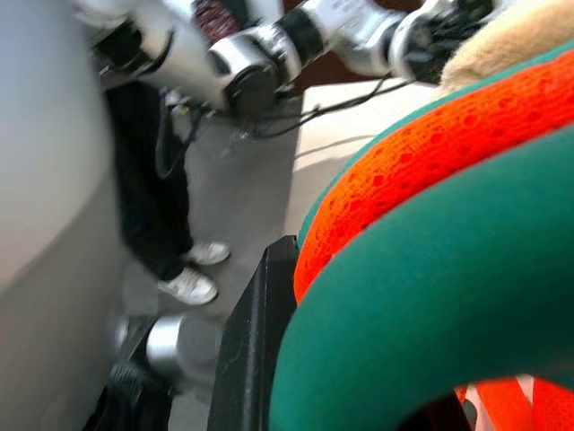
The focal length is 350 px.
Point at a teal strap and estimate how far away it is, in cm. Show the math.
Location: (451, 295)
Opposite edges: (398, 208), (456, 385)
Span in pixels = sqrt((456 - 398)^2 + (385 - 208)^2) = 186 px
Physical span: about 2.8 cm
Distance from the camera = focal length * physical span / span in pixels = 350 * 2.8 / 186 = 5.3 cm
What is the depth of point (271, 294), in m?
0.069
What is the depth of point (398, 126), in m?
0.062
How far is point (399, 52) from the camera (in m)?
0.341
